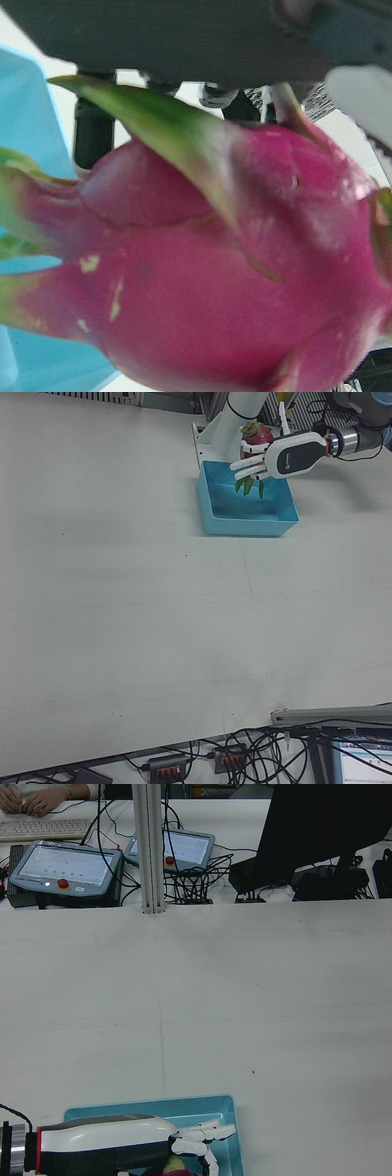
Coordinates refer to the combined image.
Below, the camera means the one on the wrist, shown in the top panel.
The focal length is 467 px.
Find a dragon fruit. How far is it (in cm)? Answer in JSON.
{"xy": [224, 277], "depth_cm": 10.6}
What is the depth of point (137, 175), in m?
0.118
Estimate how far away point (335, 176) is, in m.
0.114
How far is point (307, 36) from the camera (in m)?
0.085
